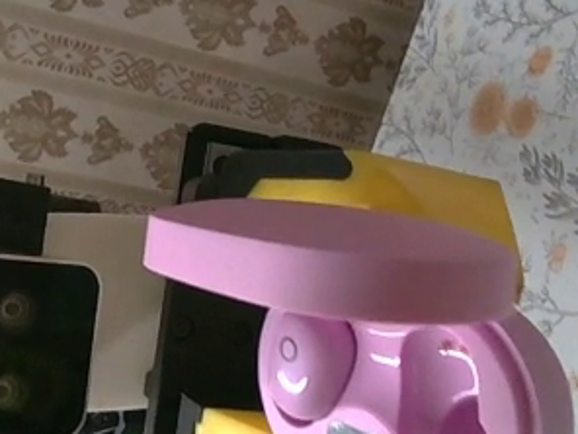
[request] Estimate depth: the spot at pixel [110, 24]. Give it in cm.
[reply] About 67.3cm
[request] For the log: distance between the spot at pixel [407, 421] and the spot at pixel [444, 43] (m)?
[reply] About 0.554m
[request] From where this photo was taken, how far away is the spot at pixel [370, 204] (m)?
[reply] About 0.143m
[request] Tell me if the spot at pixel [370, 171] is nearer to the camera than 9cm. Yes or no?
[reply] No
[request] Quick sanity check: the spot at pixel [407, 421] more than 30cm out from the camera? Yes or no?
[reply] No
